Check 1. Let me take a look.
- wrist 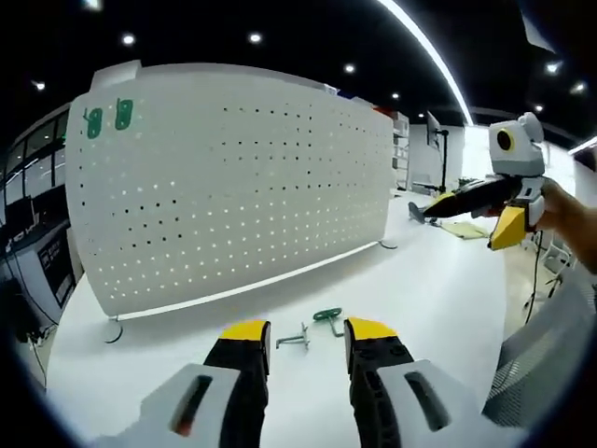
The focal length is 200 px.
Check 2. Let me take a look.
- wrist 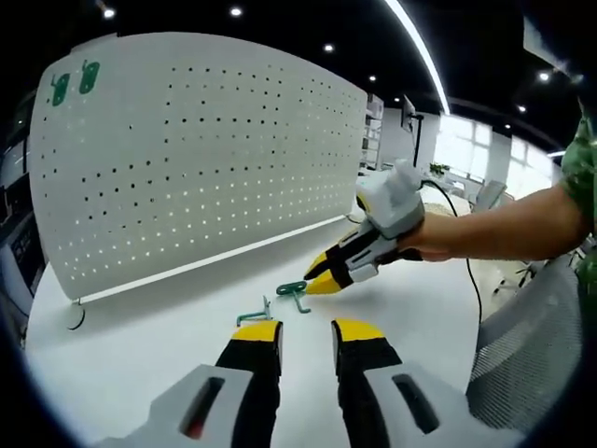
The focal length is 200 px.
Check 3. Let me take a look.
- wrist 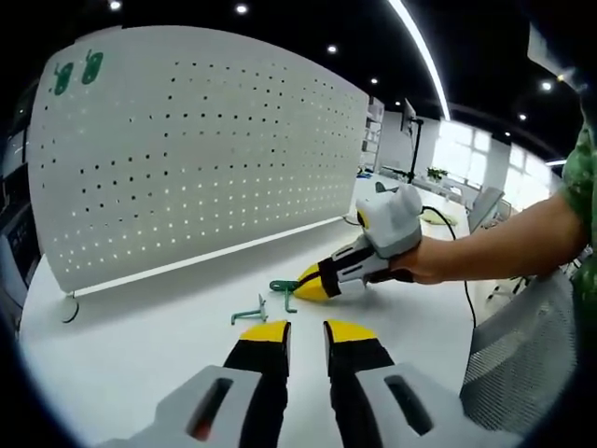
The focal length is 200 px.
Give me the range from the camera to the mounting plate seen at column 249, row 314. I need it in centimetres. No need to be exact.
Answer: 22
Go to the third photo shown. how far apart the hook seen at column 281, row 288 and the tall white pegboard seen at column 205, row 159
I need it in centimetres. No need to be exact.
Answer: 21
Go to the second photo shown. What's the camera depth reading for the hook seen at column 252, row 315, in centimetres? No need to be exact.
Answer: 22
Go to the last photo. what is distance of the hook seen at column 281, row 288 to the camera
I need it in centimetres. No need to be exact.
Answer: 27
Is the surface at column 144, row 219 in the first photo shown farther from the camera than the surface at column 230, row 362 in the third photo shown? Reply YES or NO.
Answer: YES.
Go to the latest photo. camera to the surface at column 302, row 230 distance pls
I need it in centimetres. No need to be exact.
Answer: 46
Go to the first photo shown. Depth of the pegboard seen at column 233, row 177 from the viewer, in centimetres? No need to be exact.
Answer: 28
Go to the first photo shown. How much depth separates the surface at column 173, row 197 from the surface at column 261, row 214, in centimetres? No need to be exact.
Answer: 9
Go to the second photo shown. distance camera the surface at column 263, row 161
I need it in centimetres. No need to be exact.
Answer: 32
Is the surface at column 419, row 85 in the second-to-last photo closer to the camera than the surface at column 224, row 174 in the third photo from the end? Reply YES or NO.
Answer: NO.
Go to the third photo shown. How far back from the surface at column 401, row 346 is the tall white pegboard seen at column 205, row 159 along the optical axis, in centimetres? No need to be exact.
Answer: 5
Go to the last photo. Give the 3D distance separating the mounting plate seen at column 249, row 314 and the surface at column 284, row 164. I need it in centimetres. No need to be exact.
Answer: 26
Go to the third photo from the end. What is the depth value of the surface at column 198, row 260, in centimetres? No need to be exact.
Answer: 28
